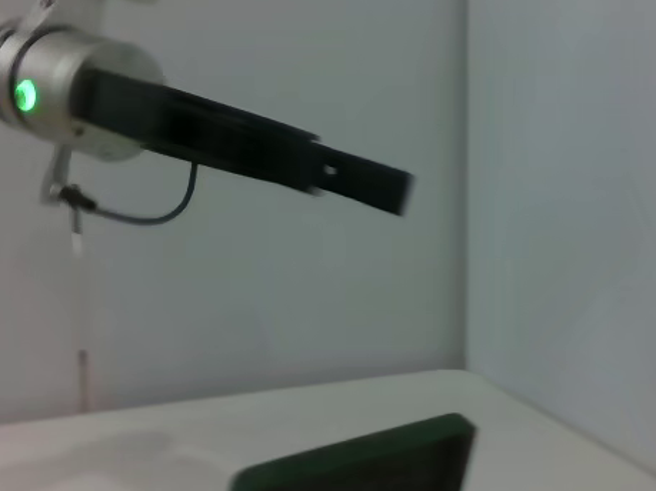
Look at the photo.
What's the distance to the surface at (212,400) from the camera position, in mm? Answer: Somewhere near 781 mm.
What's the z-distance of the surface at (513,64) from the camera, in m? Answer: 0.727 m.
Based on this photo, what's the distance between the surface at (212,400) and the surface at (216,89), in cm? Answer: Somewhere around 27.9 cm.
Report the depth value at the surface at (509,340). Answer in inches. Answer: I'd say 30.3 in.
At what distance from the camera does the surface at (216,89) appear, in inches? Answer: About 30.5 in from the camera.
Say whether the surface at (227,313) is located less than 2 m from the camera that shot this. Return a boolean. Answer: true
